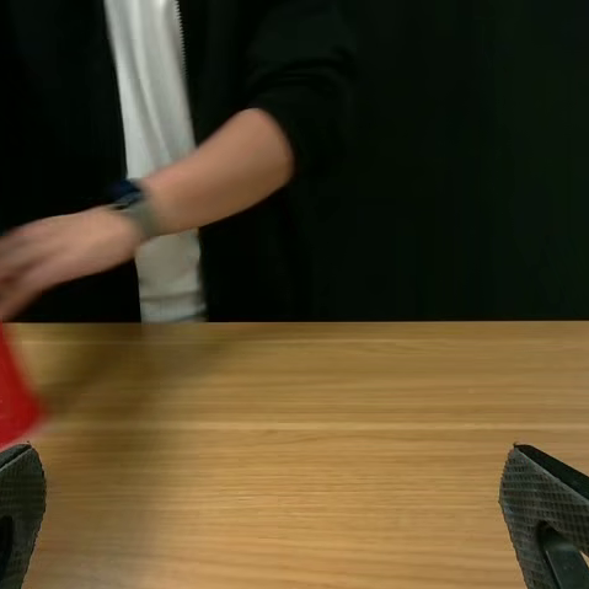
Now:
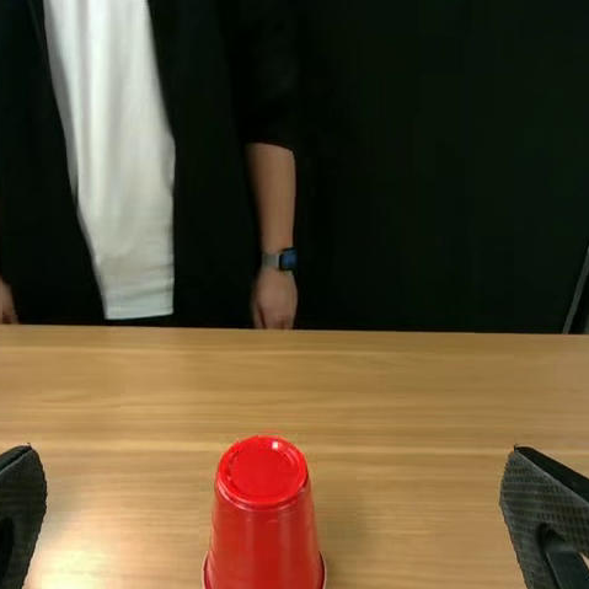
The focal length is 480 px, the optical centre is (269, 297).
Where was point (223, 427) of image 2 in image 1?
[231, 408]
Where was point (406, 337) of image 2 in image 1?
[431, 326]
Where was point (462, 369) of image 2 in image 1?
[497, 353]
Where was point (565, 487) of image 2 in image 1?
on the gripper
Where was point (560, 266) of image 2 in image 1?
out of view
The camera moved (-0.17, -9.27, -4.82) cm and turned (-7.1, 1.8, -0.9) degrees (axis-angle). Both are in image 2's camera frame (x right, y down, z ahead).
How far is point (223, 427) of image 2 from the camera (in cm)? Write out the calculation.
In image 1: (231, 408)
Lens distortion: small
With the camera's turn undone = (231, 408) rotated by (7.1, -1.8, 0.9) degrees = (215, 346)
Disparity in y = 346 - 427 = -81 px
Pixels from centre = 346 - 297 = 49 px
Depth = (focal length * move down - pixels from centre * move ahead) / disparity = (480 * (-9.27) - 49 * (-4.82)) / (-81) = (-4449.6 - (-236.18)) / (-81) = -4213.42 / (-81) = 52.0 cm
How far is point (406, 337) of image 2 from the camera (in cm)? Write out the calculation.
In image 1: (431, 326)
Lens distortion: small
With the camera's turn undone = (431, 326) rotated by (7.1, -1.8, 0.9) degrees = (414, 269)
Disparity in y = 269 - 337 = -68 px
Pixels from centre = 269 - 297 = -28 px
Depth = (focal length * move down - pixels from centre * move ahead) / disparity = (480 * (-9.27) - (-28) * (-4.82)) / (-68) = (-4449.6 - 134.96) / (-68) = -4584.56 / (-68) = 67.4 cm
